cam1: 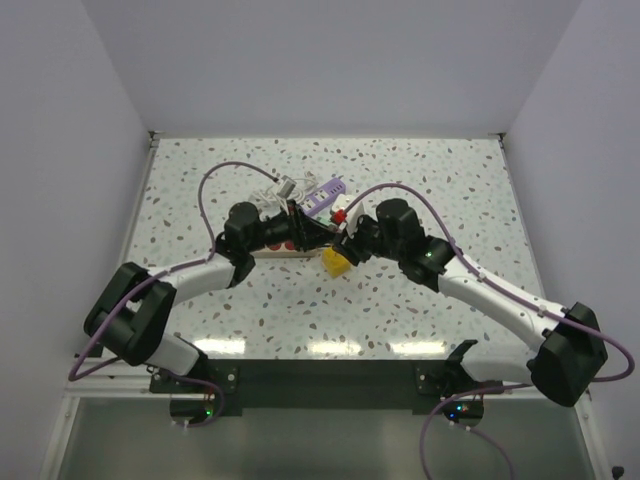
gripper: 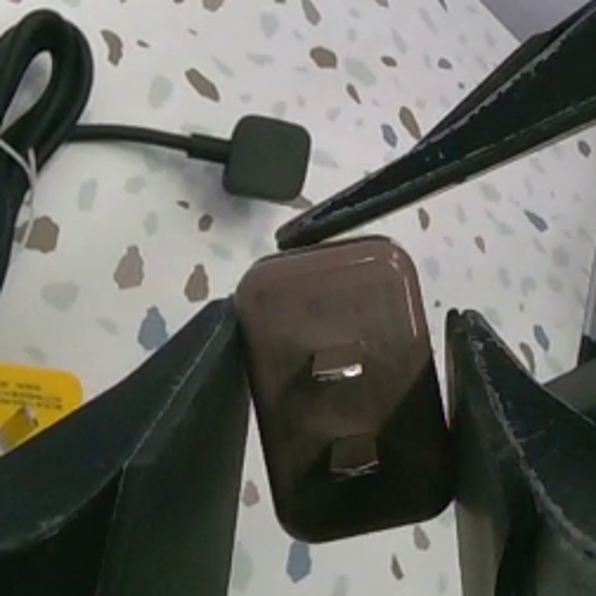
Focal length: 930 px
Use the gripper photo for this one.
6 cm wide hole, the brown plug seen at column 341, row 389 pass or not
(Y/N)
Y.
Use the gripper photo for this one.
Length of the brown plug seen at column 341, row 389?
I'd guess 4.1 cm.
